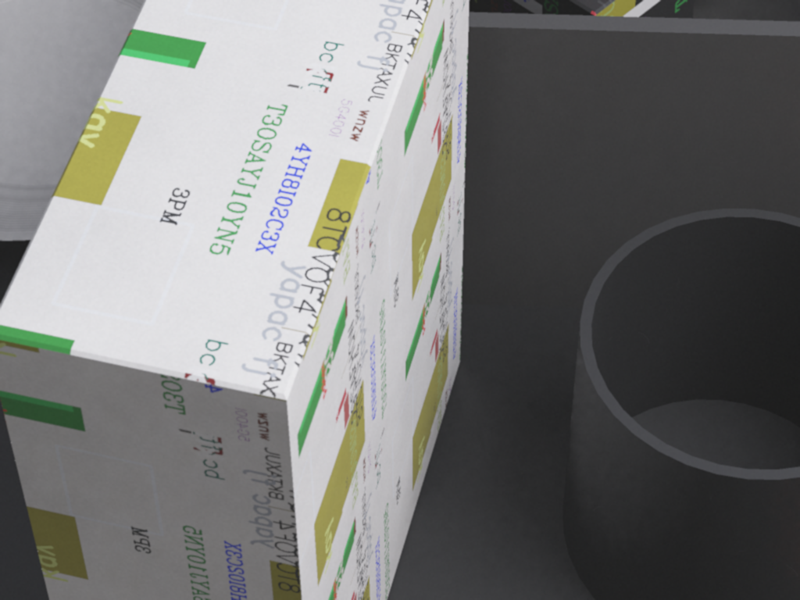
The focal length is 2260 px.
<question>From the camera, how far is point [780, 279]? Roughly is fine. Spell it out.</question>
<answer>Sixty-two centimetres.</answer>
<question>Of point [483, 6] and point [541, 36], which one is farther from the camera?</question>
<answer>Point [483, 6].</answer>
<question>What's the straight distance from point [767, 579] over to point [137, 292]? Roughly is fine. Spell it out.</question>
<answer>Twenty-one centimetres.</answer>
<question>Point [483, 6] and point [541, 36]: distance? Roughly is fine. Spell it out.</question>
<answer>Ten centimetres.</answer>
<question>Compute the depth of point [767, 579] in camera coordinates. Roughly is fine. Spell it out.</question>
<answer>Fifty-nine centimetres.</answer>
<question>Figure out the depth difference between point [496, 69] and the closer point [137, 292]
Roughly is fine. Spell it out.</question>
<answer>Sixteen centimetres.</answer>
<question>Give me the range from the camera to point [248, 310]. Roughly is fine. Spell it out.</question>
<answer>Forty-six centimetres.</answer>
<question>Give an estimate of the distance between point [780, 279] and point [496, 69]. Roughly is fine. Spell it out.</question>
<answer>Ten centimetres.</answer>
